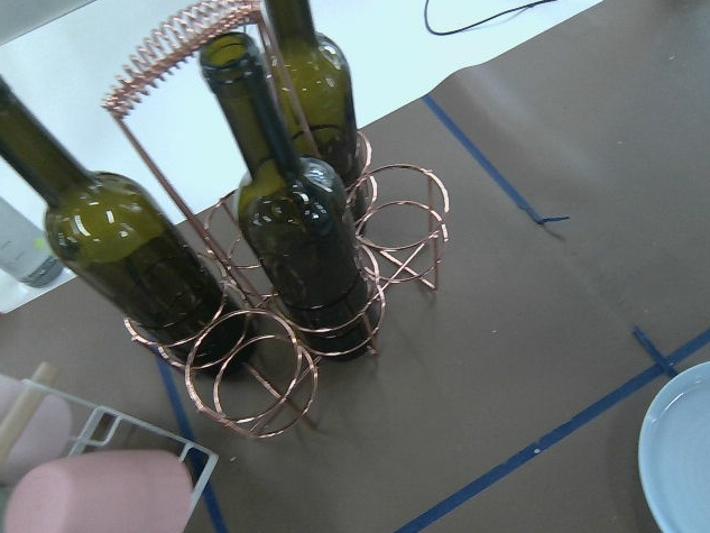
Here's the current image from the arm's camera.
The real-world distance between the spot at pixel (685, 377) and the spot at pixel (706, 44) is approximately 42.5 cm.
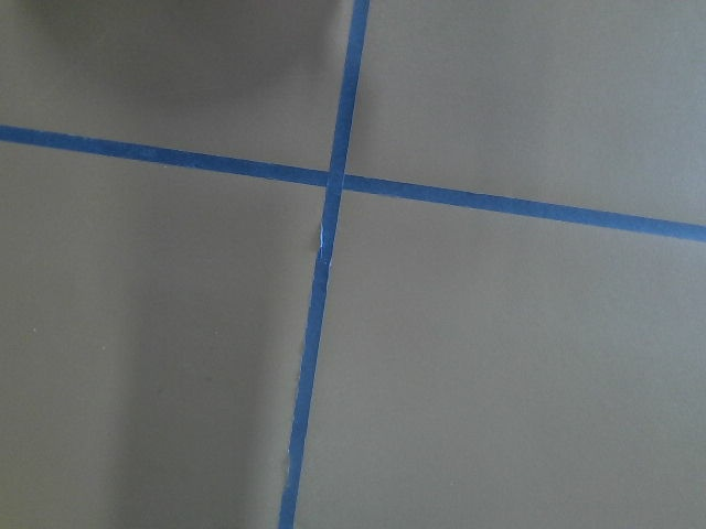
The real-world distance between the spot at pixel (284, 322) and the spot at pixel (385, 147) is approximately 12.9 cm.
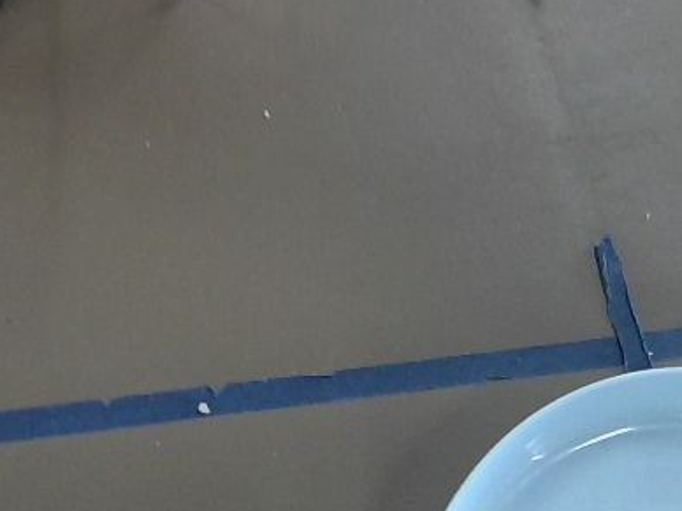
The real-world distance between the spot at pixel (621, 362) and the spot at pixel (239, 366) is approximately 12.1 cm.
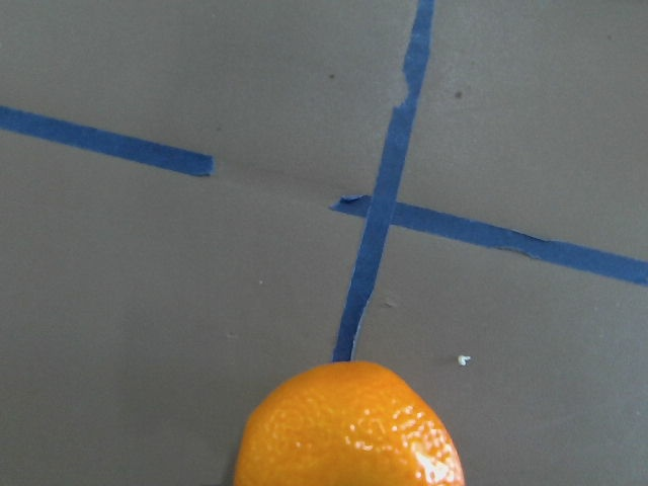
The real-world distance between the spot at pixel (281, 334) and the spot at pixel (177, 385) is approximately 4.5 cm.
